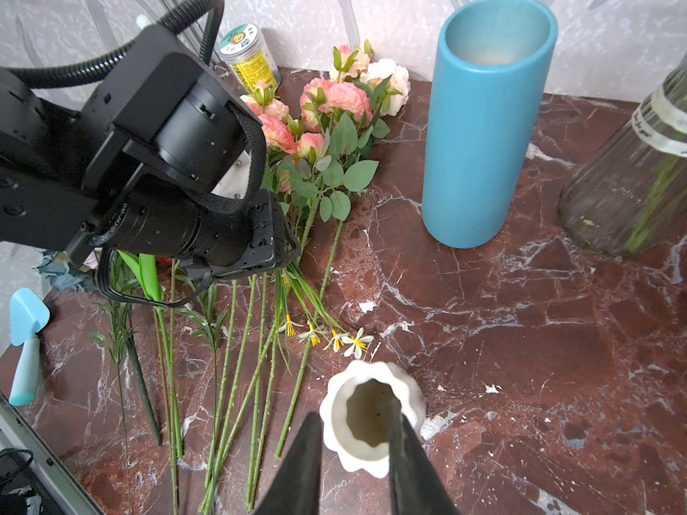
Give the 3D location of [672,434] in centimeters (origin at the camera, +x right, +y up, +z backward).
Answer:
(29.1, -14.5, -24.4)

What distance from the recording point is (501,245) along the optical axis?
347 millimetres

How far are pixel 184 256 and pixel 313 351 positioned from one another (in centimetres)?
19.1

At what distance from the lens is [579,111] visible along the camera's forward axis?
0.387 meters

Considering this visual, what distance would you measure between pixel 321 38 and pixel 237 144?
0.476m

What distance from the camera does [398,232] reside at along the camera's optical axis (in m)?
0.391

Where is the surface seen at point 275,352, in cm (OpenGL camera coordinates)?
(-8.4, -11.1, -36.4)

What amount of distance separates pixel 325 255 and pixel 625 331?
13.48 inches

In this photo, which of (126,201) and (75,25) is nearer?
(126,201)

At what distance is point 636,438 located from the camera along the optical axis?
24.9 centimetres

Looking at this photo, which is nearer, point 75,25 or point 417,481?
point 417,481

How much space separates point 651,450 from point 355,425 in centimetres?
28.7

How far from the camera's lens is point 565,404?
272 mm

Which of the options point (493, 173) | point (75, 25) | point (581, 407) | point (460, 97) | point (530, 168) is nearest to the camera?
point (460, 97)

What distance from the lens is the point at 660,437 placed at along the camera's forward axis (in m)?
0.245

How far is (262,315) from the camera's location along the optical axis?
389 mm

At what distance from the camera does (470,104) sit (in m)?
0.195
